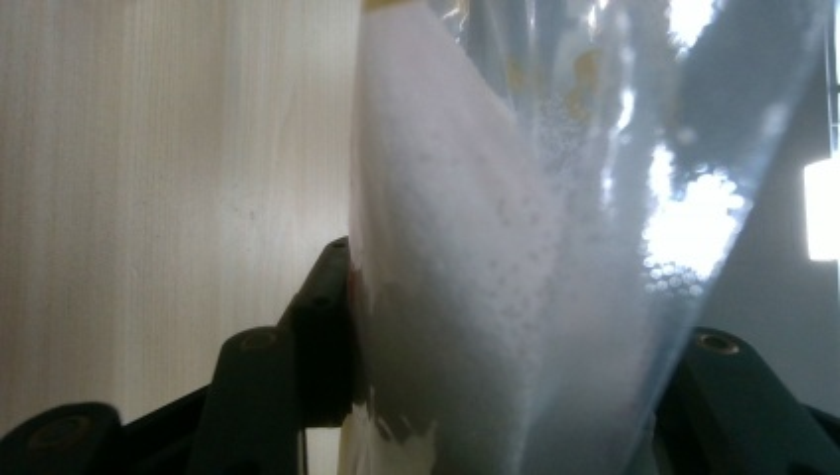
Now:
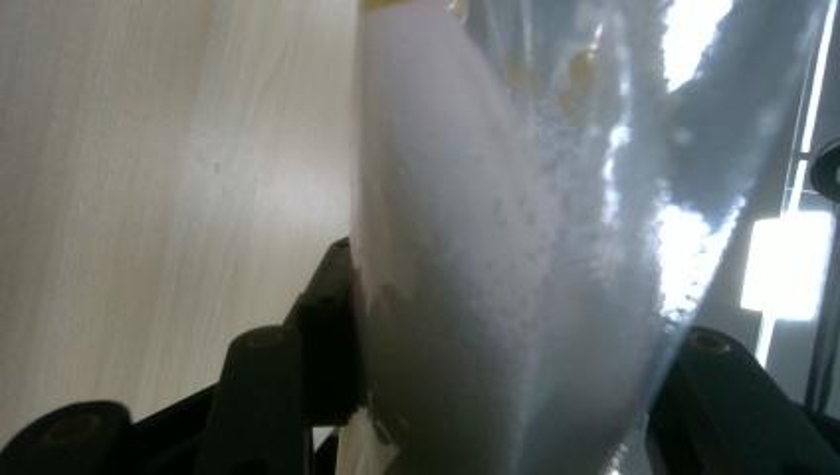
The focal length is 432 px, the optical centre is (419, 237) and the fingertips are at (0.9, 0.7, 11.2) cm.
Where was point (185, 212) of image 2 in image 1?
[230, 263]
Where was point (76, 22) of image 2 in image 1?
[104, 102]
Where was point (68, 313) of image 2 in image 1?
[139, 378]
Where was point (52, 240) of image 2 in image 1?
[114, 310]
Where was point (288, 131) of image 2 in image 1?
[312, 169]
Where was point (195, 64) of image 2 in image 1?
[215, 120]
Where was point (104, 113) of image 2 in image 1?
[141, 182]
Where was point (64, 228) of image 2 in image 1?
[123, 297]
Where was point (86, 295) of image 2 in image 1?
[153, 359]
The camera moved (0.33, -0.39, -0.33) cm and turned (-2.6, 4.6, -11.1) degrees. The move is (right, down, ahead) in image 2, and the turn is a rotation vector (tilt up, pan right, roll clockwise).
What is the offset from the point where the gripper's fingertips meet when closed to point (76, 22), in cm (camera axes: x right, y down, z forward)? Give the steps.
Same point in image 1: (104, 102)
Lens distortion: small
Without the rotation = (104, 102) rotated by (2.6, -4.6, 11.1) degrees = (78, 4)
Shift in y = 4 - 22 = -18 px
Pixels from centre = 4 - 237 = -233 px
Depth = (focal length * move down - pixels from centre * move ahead) / shift = (432 * (-0.39) - (-233) * (-0.33)) / (-18) = (-168.48 - 76.89) / (-18) = -245.37 / (-18) = 13.6 cm
Right of the camera = (x - centre x) * depth / focal length = (76 - 419) * 13.6 / 432 = -10.8 cm
Down from the camera = (y - centre y) * depth / focal length = (22 - 237) * 13.6 / 432 = -6.8 cm
From the fingertips = (right, down, depth) - fingertips = (-10.8, -6.8, 13.6) - (0.9, 0.7, 11.2) = (-11.7, -7.5, 2.4) cm
Between the fingers? no
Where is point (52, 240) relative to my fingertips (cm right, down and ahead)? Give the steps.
Same point in image 1: (114, 310)
Lens distortion: small
Without the rotation = (114, 310) rotated by (2.6, -4.6, 11.1) degrees = (53, 227)
Shift in y = 227 - 240 = -13 px
Pixels from centre = 227 - 237 = -10 px
Depth = (focal length * move down - pixels from centre * move ahead) / shift = (432 * (-0.39) - (-10) * (-0.33)) / (-13) = (-168.48 - 3.3) / (-13) = -171.78 / (-13) = 13.2 cm
Right of the camera = (x - centre x) * depth / focal length = (52 - 419) * 13.2 / 432 = -11.2 cm
Down from the camera = (y - centre y) * depth / focal length = (240 - 237) * 13.2 / 432 = 0.1 cm
From the fingertips = (right, down, depth) - fingertips = (-11.2, 0.1, 13.2) - (0.9, 0.7, 11.2) = (-12.1, -0.6, 2.0) cm
Between the fingers? no
